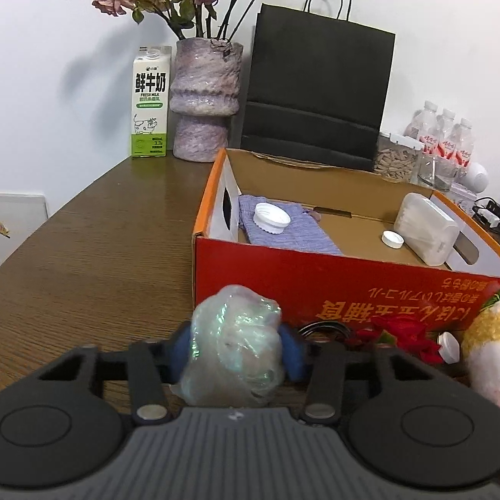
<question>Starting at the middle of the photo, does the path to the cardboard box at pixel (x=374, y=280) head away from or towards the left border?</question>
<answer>Away from.</answer>
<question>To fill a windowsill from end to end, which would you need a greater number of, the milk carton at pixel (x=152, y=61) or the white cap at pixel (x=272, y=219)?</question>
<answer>The white cap.</answer>
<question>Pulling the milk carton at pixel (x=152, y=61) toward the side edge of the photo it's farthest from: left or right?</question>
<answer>Right.</answer>
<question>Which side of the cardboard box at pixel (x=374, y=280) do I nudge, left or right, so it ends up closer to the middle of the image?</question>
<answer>Right.</answer>
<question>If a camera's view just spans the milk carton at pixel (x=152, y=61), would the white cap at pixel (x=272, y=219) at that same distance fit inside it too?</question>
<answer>Yes.</answer>
